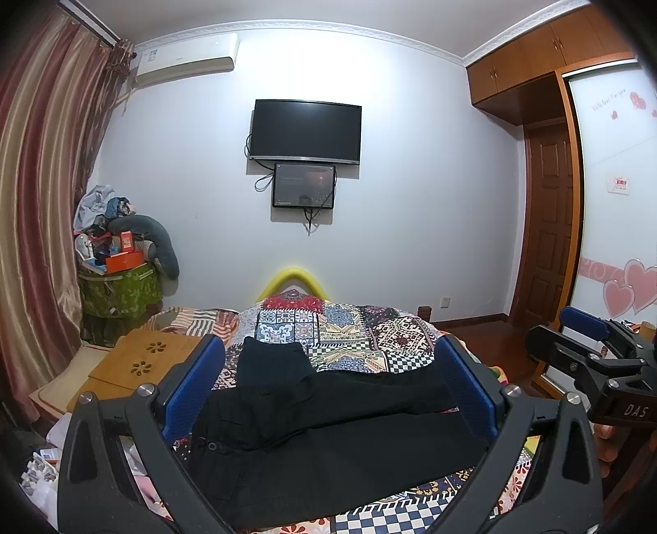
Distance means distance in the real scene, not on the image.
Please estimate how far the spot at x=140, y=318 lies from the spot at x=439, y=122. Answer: 2.56 meters
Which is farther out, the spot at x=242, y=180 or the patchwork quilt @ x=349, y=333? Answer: the spot at x=242, y=180
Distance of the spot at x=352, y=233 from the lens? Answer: 1.74 meters
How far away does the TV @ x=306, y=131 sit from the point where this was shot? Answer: 1.47 meters
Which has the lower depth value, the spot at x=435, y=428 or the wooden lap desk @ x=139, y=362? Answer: the spot at x=435, y=428
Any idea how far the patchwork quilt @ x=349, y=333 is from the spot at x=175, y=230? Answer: 1.41 meters
